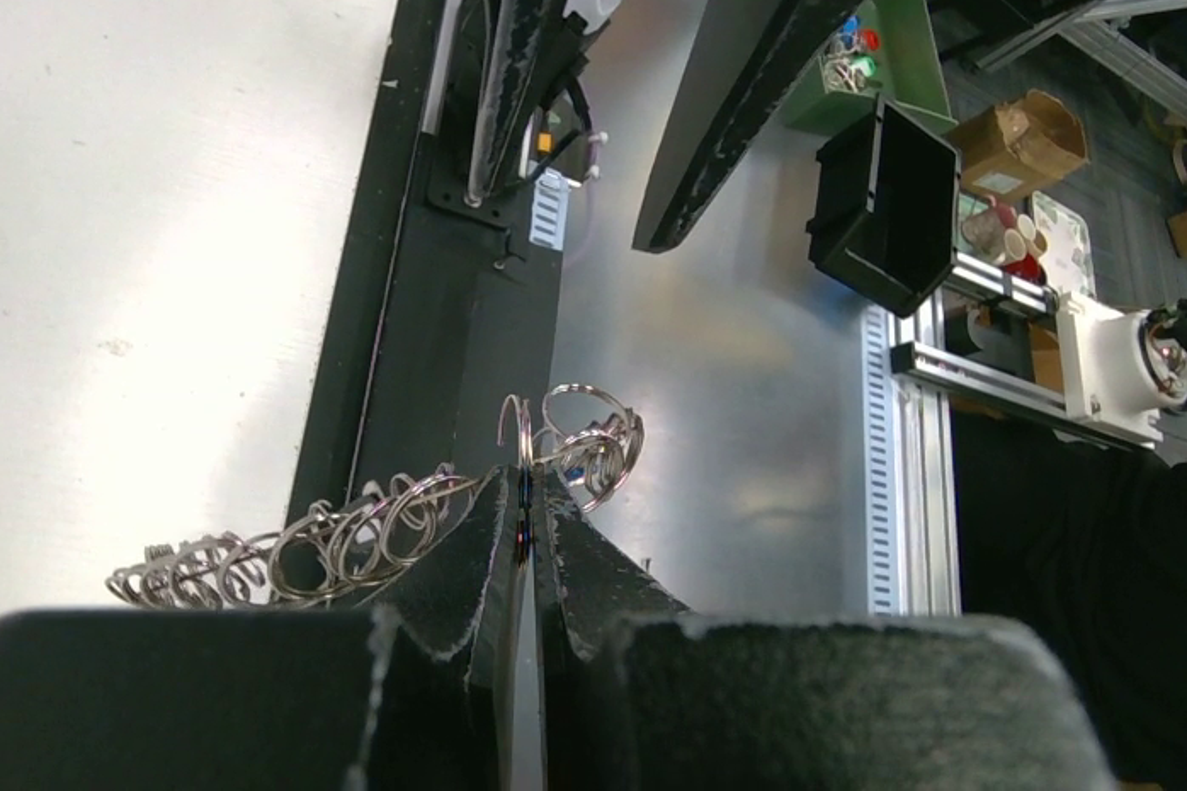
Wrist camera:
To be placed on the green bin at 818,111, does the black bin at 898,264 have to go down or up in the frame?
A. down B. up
B.
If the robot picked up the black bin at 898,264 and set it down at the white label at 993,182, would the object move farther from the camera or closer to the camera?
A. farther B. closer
A.
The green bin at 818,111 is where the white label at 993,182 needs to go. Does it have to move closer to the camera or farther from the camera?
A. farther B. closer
B.
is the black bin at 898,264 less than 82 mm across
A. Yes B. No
B.
